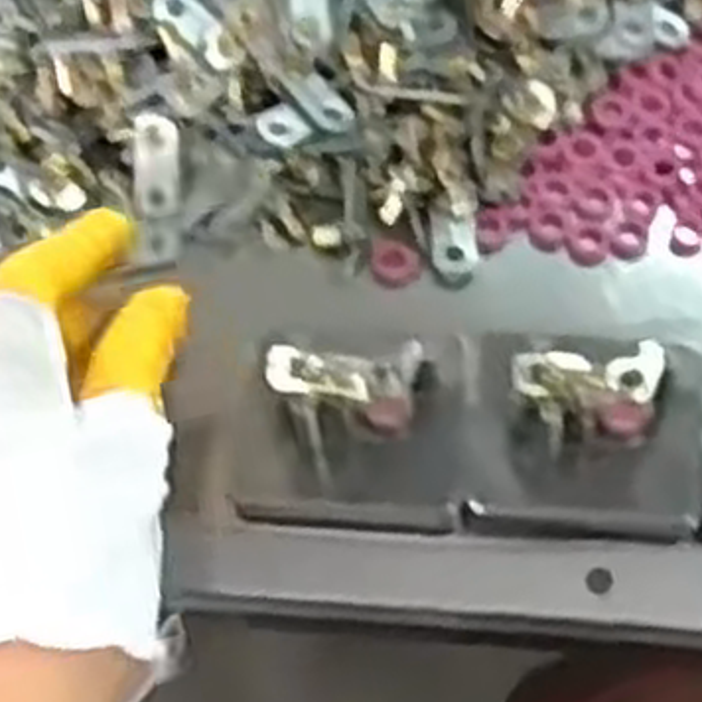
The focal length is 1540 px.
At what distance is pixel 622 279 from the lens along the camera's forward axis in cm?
47.4

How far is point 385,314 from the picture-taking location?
484mm

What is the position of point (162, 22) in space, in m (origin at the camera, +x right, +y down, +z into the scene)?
(-0.058, -0.102, 0.474)

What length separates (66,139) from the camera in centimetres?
49.1

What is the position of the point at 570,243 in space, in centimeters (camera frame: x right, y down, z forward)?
(6.8, -3.4, 47.6)

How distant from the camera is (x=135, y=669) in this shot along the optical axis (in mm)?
363

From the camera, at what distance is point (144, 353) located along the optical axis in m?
0.408

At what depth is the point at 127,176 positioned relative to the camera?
0.488 m

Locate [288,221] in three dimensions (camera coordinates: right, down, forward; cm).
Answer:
(-1.9, -4.1, 48.3)

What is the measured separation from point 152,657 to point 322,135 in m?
0.180

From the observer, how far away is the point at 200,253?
19.24 inches

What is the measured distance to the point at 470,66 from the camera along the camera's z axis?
1.565ft

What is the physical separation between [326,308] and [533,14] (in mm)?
116

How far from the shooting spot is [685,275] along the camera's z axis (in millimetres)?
471
